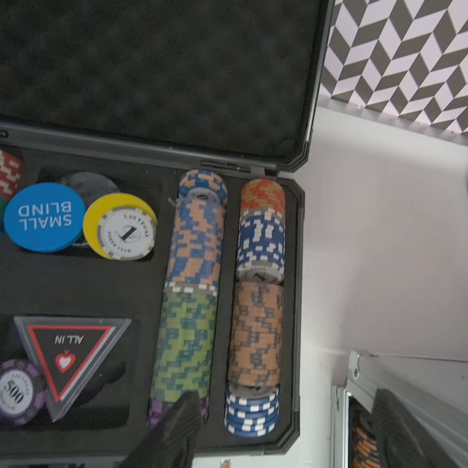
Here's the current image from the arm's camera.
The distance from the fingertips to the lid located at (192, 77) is 21.8 cm.
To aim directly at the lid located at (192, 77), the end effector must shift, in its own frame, up.
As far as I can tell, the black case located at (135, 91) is 21.4 cm from the camera.
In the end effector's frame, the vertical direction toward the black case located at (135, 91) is up.
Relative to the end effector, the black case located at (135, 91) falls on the left.
